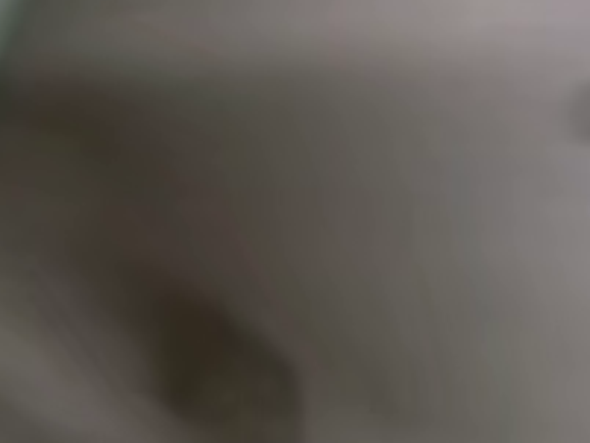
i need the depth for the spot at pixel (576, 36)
Roughly 99 mm.

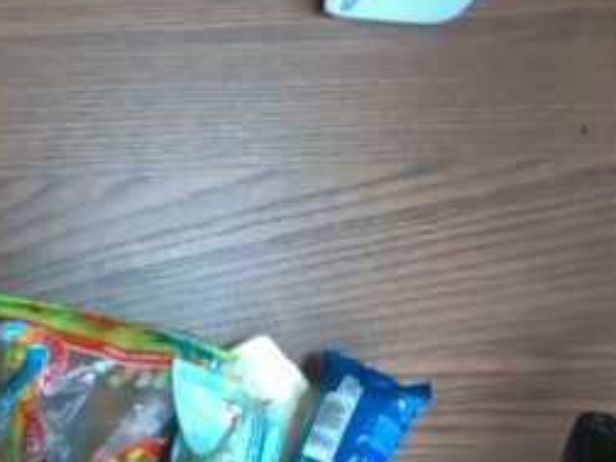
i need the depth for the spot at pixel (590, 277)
Roughly 554 mm.

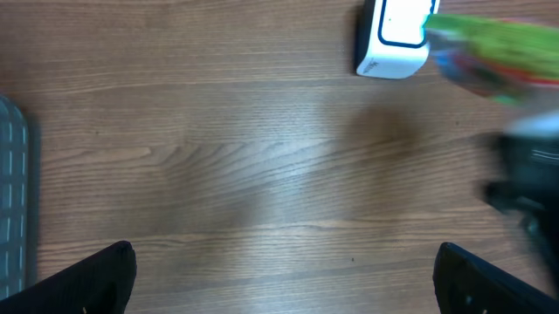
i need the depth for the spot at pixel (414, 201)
Roughly 441 mm.

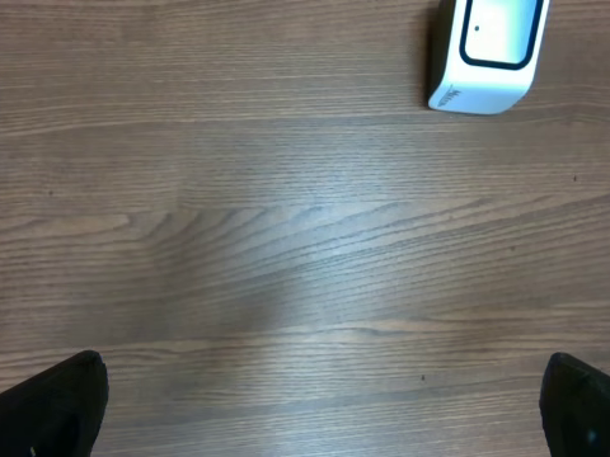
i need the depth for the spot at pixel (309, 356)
Roughly 410 mm.

